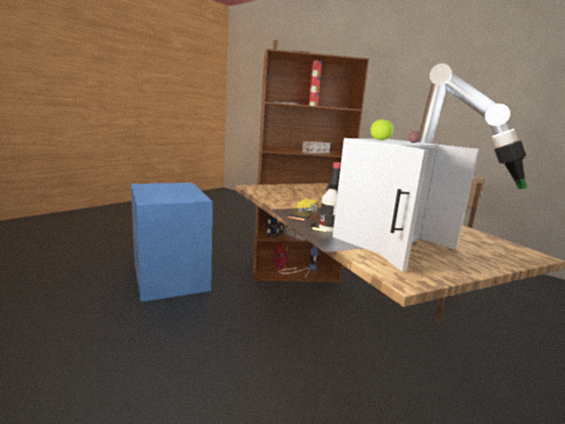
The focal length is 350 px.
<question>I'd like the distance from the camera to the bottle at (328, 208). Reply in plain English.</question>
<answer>The depth is 120.7 cm.</answer>
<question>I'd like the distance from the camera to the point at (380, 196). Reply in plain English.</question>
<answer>The depth is 102.1 cm.</answer>
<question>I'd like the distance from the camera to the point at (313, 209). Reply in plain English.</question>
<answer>The depth is 143.0 cm.</answer>
